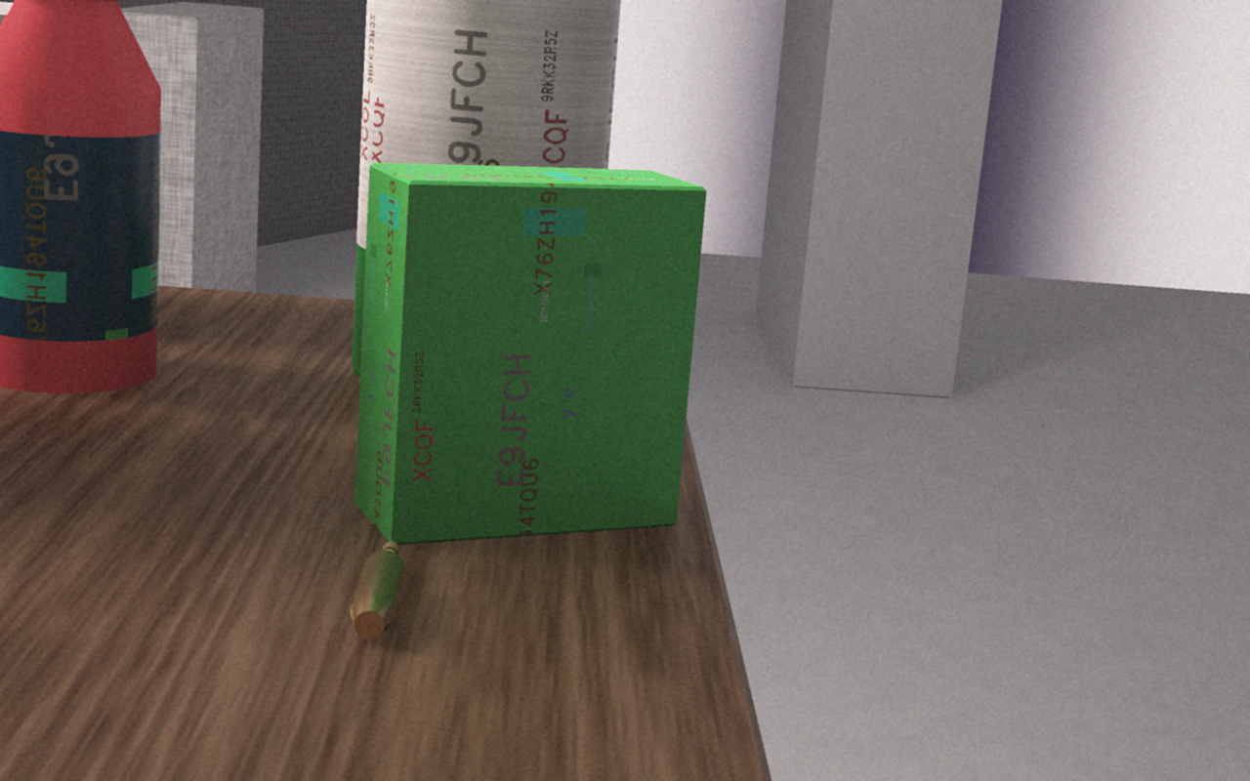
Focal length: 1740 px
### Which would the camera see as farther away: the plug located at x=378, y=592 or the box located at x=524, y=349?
the box

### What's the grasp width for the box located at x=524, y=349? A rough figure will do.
8 cm

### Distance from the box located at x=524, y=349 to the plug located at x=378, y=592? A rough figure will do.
8 cm

